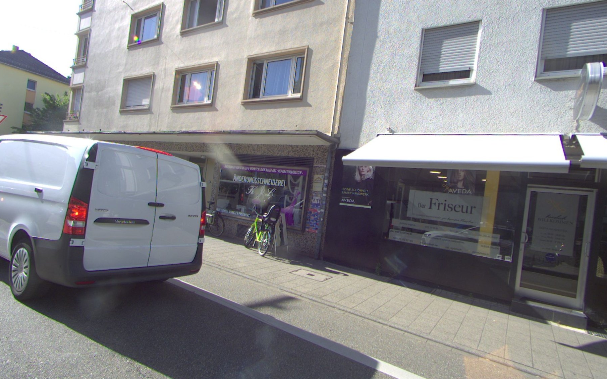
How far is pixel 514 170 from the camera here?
486 centimetres

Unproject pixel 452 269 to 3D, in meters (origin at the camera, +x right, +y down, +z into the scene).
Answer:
(3.08, 1.59, 6.82)

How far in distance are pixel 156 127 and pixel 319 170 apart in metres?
7.71

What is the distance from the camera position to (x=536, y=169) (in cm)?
471

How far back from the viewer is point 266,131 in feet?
27.8

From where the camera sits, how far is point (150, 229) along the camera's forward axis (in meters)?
3.95

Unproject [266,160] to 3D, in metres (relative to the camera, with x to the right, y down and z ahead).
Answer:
(-1.10, -0.82, 9.77)

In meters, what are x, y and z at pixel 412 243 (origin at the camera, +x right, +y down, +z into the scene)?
(2.43, 1.17, 7.38)

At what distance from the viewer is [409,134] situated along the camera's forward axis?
741 centimetres

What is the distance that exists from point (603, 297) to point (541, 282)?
131 inches

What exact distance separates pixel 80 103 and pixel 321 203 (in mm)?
14851

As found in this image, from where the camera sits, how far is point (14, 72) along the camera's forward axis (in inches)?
1568

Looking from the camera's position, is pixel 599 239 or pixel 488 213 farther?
pixel 488 213

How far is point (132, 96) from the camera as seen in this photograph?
14.5 m

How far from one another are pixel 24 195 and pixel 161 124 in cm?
966

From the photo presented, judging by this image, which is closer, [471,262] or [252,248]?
[471,262]

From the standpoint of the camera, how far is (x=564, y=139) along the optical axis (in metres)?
5.96

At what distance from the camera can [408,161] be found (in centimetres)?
564

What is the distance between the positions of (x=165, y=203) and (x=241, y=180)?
6.04m

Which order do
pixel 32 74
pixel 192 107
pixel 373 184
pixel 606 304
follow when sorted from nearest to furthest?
pixel 606 304, pixel 373 184, pixel 192 107, pixel 32 74

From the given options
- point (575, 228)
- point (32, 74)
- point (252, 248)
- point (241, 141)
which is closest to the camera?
point (575, 228)

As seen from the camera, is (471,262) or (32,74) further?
(32,74)

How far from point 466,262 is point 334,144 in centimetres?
405
